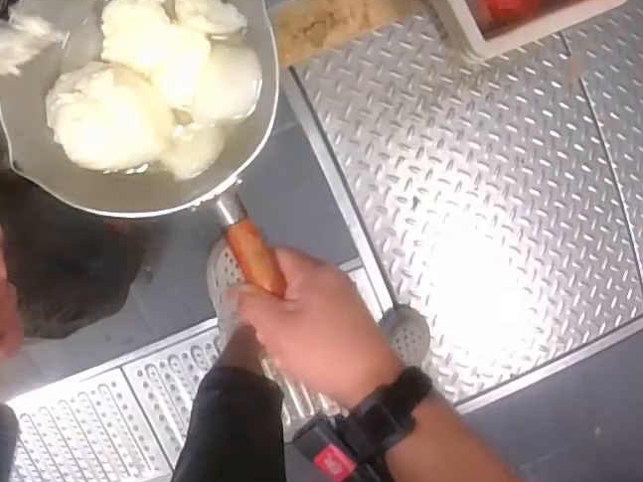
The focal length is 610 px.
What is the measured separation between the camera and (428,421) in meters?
0.38

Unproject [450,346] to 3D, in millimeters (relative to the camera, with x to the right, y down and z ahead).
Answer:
(285, 220, 1296)

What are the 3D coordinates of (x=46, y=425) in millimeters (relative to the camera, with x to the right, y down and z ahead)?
(-633, 434, 1276)

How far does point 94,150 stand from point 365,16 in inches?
28.00

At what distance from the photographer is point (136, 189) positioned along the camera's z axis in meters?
0.47

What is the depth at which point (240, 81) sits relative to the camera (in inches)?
18.32

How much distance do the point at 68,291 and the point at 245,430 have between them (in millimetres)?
310

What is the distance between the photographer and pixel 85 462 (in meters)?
1.30

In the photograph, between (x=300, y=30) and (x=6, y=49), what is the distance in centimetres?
73.5

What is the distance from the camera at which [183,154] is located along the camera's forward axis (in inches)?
18.39

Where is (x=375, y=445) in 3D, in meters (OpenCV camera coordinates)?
(0.039, 0.132, 0.387)

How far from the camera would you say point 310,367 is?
0.40 m

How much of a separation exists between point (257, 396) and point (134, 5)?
0.57 metres

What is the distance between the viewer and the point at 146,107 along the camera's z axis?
0.44 metres

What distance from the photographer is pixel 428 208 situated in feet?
4.08

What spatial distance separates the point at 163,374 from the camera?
128.1cm
